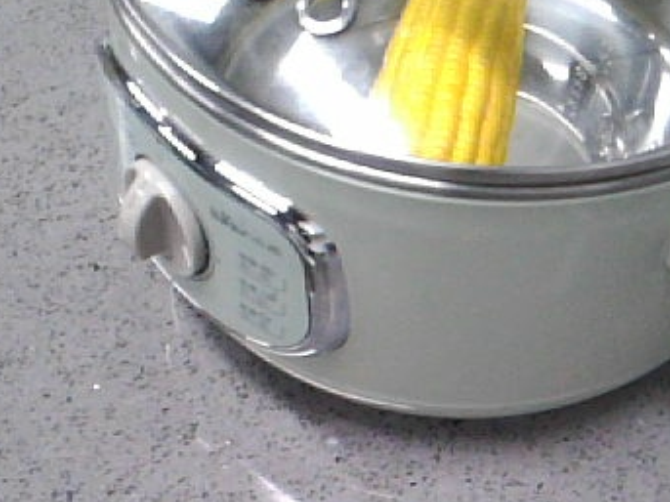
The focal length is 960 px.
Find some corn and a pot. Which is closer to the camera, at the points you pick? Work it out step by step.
Corn: pixel (460, 40), depth: about 32.9 cm
Pot: pixel (504, 264), depth: about 25.7 cm
Comparison: 25.7 < 32.9
Closer to the camera: pot
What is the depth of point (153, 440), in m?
0.351
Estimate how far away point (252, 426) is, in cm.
35.4
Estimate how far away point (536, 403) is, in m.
0.317
